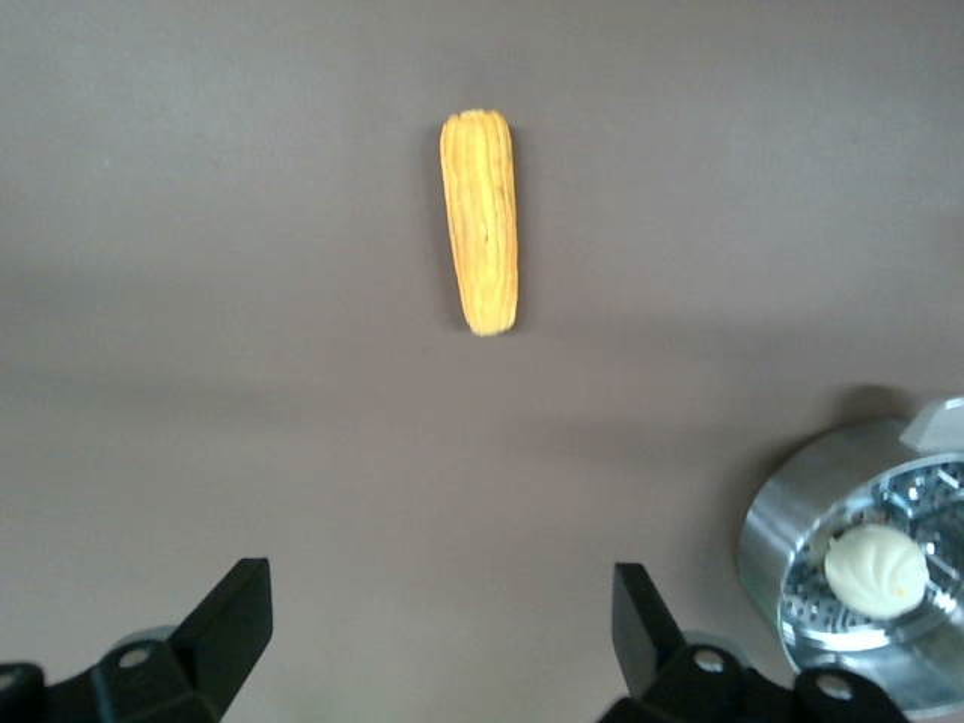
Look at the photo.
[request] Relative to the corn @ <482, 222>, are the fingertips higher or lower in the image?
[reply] lower
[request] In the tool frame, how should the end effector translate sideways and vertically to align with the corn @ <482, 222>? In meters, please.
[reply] 0.011 right and 0.129 up
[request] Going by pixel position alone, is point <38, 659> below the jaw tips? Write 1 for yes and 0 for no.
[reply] 1
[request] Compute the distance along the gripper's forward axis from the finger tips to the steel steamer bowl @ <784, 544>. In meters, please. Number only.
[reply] 0.278
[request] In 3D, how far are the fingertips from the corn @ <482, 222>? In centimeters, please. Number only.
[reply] 28.8
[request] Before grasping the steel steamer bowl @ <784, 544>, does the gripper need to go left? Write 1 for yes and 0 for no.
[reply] 0
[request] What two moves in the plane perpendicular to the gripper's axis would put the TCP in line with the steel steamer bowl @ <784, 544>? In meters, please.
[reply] 0.248 right and 0.116 down
